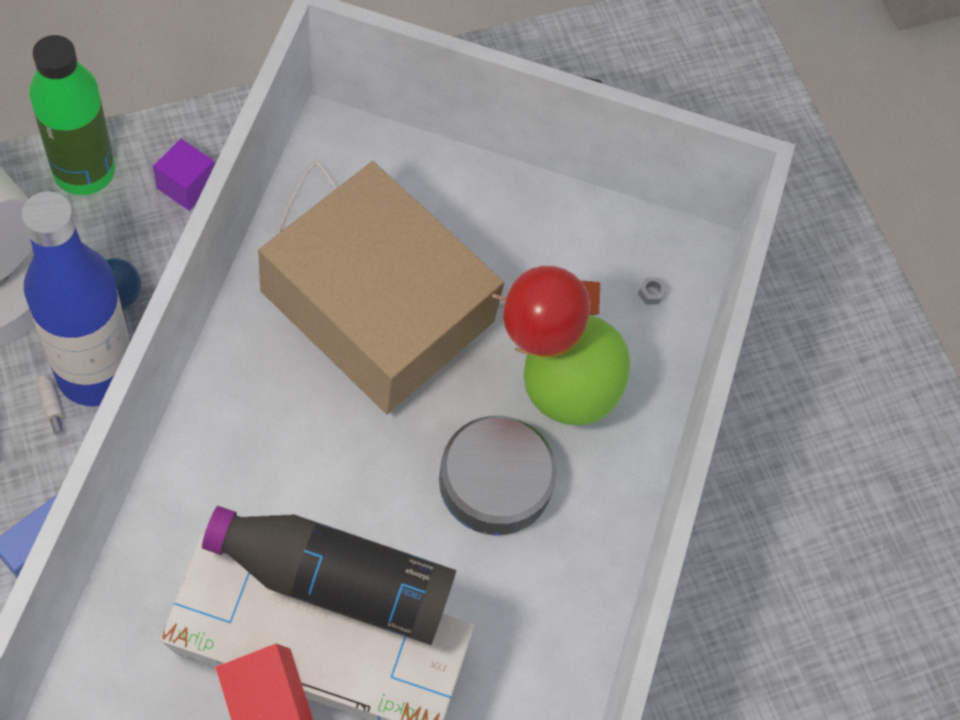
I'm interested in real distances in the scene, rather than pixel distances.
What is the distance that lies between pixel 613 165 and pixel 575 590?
350 millimetres

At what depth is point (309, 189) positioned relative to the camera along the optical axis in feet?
4.095

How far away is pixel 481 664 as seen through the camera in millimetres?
1091

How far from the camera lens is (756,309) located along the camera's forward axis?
1.241 m

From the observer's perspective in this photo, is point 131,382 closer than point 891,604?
Yes

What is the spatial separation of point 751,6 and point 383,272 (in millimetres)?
477

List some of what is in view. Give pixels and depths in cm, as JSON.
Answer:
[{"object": "box", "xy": [379, 285], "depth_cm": 111.6}, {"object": "bottle", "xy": [72, 302], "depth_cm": 101.7}]

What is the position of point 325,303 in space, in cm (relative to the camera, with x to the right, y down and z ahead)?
(-11.1, -4.1, 110.6)

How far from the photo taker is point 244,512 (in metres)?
1.123

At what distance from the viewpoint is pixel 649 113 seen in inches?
46.09

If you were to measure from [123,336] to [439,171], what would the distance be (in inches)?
12.21

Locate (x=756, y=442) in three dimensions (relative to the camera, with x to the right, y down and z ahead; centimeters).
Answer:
(21.4, 6.4, 118.9)

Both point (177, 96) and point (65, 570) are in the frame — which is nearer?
point (65, 570)

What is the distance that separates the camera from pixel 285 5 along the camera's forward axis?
2.371m

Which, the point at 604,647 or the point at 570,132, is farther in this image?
the point at 570,132

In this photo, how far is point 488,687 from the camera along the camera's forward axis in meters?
1.084

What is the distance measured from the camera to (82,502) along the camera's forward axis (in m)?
1.012

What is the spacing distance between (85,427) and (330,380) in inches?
7.30
